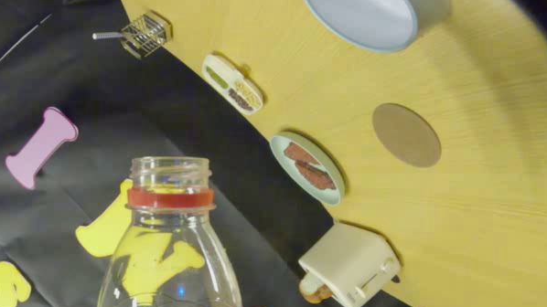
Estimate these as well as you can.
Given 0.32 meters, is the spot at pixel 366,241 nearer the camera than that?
No
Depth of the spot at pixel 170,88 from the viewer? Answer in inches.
32.2 inches
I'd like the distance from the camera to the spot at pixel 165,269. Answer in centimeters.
8.2 centimeters
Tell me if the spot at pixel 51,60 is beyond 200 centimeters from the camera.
No
